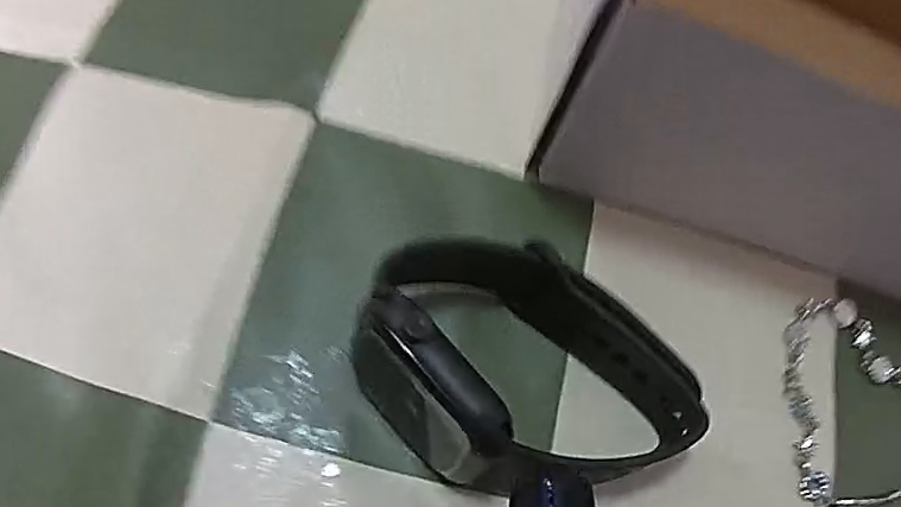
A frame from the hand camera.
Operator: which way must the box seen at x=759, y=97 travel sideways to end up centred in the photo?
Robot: Left.
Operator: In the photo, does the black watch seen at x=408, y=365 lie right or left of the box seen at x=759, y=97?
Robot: Left.
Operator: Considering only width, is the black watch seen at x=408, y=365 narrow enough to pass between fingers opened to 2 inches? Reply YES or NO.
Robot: NO.
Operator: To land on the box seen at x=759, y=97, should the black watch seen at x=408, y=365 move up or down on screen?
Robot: Up.
